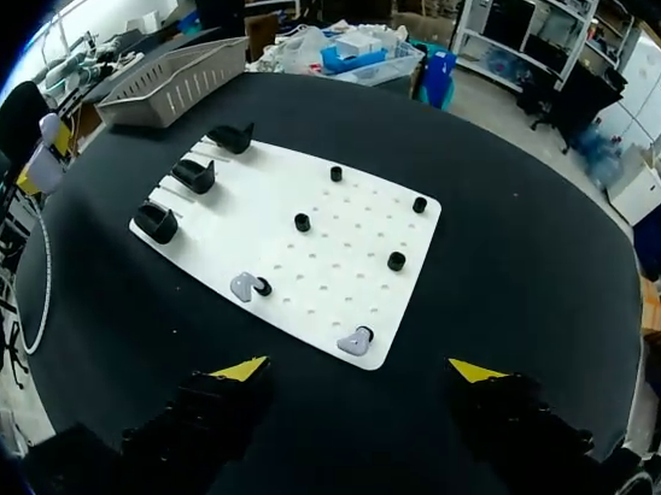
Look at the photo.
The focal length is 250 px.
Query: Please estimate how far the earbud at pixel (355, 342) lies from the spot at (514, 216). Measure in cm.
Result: They're about 22.1 centimetres apart.
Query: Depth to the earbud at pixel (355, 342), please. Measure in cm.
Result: That's 13.3 centimetres.
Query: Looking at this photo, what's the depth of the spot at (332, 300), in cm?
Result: Its depth is about 18.1 centimetres.
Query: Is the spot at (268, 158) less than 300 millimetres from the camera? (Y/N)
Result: Y
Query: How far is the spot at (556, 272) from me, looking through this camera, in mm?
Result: 187 millimetres from the camera.
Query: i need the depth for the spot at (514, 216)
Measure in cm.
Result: About 22.0 centimetres from the camera.
